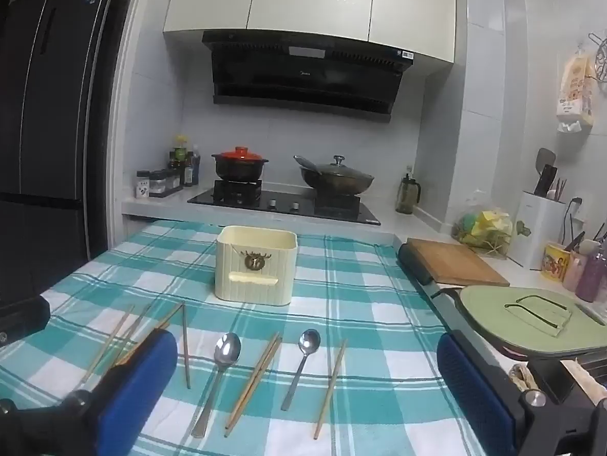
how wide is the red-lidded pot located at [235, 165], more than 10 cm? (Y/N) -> Y.
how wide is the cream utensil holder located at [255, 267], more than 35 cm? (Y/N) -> N.
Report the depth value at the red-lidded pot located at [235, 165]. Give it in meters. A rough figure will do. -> 1.25 m.
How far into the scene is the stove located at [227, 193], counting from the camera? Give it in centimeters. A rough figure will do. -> 128 cm.
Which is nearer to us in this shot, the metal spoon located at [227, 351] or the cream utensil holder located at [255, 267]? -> The metal spoon.
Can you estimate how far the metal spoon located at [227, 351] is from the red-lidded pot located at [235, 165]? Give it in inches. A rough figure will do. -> 37 in.
